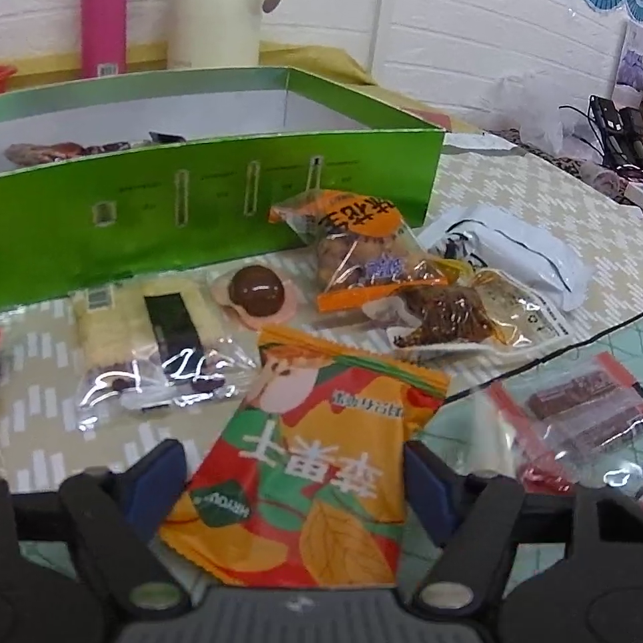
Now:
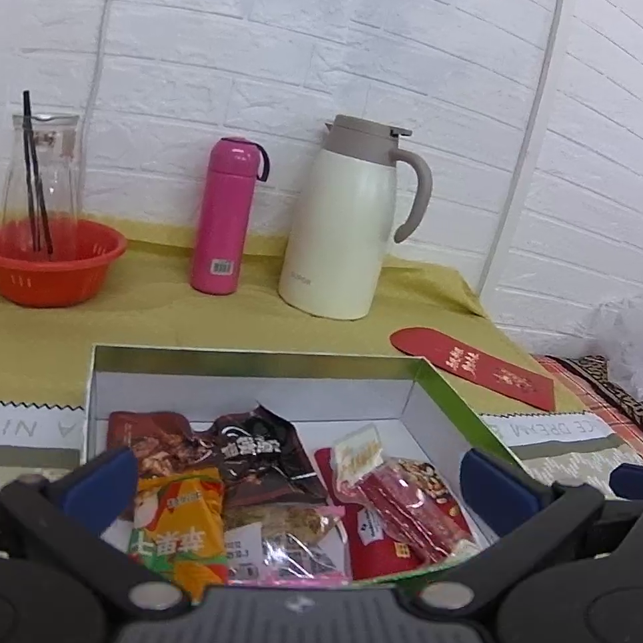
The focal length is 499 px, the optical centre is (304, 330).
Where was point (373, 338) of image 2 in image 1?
hidden
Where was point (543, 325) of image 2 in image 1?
[445, 99]
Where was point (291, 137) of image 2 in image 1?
out of view
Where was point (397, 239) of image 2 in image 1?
[265, 8]
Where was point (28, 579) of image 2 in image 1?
on the gripper
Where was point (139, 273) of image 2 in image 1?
hidden
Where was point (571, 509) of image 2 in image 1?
on the gripper
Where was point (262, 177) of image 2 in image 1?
out of view
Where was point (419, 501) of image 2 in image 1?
hidden
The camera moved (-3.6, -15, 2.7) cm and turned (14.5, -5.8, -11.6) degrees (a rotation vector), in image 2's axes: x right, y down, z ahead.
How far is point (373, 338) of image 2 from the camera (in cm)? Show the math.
In image 1: hidden, so can't triangulate
Depth ≈ 62.3 cm
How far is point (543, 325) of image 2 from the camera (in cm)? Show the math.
In image 1: (445, 99)
Lens distortion: too large to triangulate
Depth ≈ 93.3 cm
